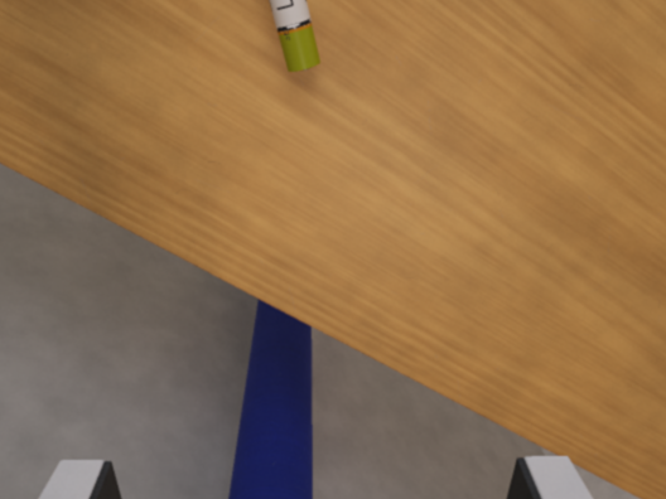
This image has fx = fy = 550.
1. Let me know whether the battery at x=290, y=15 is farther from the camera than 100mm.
Yes
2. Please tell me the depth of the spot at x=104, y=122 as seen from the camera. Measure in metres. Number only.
0.360
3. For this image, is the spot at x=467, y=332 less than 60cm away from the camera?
Yes
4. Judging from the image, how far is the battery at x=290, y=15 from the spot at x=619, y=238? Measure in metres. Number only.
0.287
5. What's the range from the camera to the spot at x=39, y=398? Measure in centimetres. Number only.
60.9
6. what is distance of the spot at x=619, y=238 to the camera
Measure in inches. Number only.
16.4
